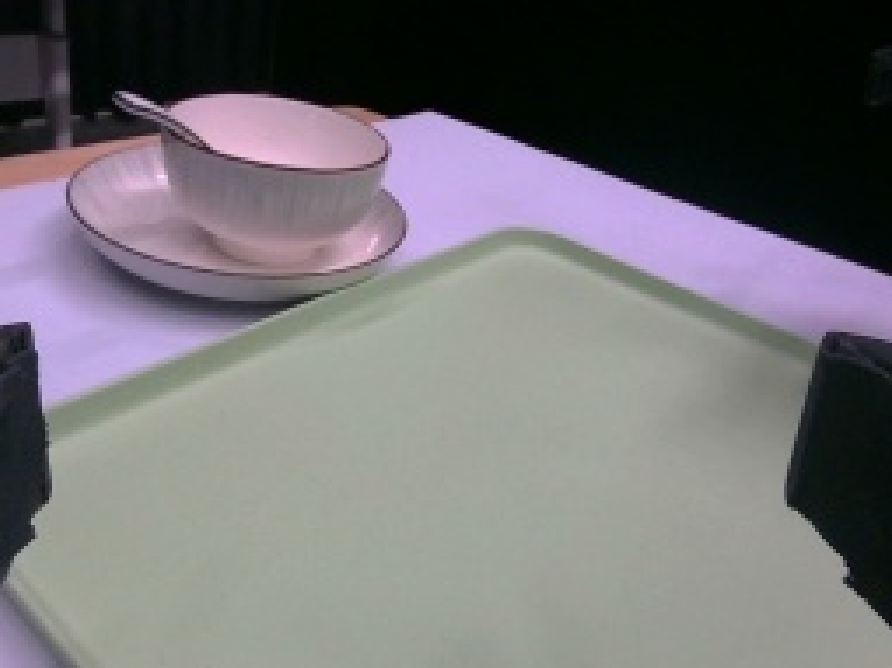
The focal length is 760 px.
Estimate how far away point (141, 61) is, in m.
2.395
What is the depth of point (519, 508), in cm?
27.3
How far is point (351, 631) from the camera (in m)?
0.217
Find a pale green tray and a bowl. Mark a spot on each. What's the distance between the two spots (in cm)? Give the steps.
Pale green tray: pixel (421, 529), depth: about 25.6 cm
Bowl: pixel (278, 187), depth: about 34.3 cm
Offset in the image plane: about 14.3 cm
Depth offset = 34.3 - 25.6 = 8.7 cm
Straight-line distance = sqrt(offset in the image plane^2 + depth offset^2) = sqrt(14.3^2 + 8.7^2) = 16.7 cm
